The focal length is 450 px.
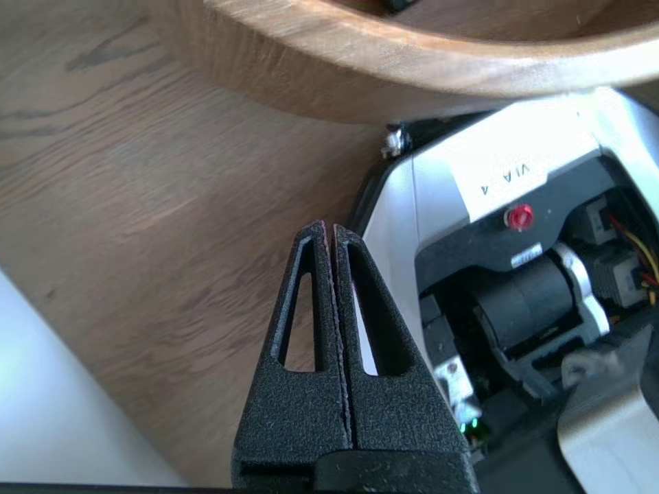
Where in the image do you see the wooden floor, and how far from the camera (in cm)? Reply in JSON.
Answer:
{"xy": [127, 206], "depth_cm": 63.9}

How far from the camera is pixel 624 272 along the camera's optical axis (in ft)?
1.991

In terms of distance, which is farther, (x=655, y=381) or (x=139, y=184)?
(x=139, y=184)

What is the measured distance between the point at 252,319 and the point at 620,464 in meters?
0.580

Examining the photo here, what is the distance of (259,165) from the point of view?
683 mm

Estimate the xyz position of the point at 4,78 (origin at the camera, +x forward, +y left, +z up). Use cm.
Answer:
(56.9, 43.5, 22.6)

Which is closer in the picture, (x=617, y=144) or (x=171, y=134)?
(x=617, y=144)

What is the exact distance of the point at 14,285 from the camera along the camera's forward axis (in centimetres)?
61.7

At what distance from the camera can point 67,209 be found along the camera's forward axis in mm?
614

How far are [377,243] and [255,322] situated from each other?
0.318 meters

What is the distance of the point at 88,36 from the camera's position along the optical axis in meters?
0.587

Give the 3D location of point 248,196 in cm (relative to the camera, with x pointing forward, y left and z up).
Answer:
(68.9, 12.6, 7.7)

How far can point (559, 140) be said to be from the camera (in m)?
0.531

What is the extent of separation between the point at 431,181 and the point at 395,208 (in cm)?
5.1

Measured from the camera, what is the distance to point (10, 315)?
609mm

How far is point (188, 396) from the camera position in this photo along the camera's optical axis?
29.38 inches

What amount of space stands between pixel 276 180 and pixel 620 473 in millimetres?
561
